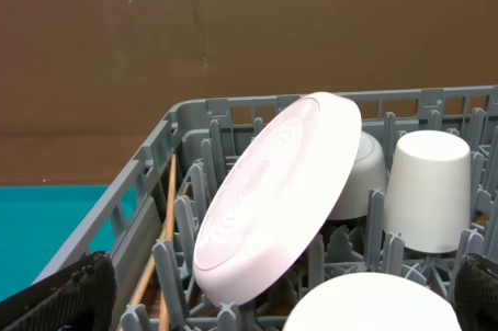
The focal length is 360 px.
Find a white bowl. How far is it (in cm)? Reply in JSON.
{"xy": [271, 206], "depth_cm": 21.9}
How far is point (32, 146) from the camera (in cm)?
61.5
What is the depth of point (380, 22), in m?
0.558
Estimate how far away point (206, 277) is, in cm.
23.3
